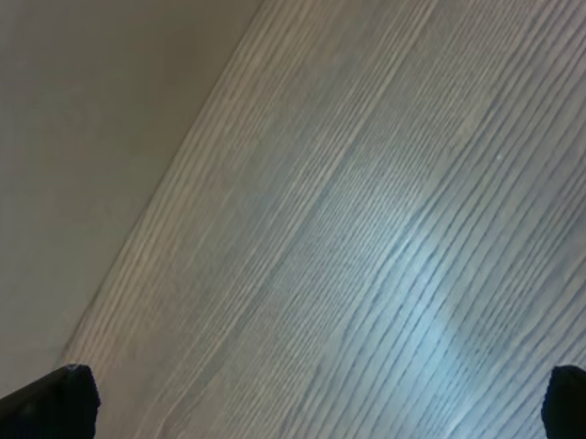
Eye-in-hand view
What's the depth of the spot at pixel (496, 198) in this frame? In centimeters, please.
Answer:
about 38.3 centimeters
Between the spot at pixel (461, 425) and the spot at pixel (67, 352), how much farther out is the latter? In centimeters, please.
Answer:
about 16.7 centimeters
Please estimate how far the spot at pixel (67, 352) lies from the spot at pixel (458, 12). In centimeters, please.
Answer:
about 54.1 centimeters
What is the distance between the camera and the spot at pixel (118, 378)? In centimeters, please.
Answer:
about 51.3 centimeters
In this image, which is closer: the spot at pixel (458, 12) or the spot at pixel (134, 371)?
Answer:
the spot at pixel (458, 12)
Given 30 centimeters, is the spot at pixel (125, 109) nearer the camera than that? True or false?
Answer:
false
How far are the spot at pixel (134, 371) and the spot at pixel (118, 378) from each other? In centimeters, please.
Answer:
about 2.3 centimeters
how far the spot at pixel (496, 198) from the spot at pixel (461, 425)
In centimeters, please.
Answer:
about 18.8 centimeters
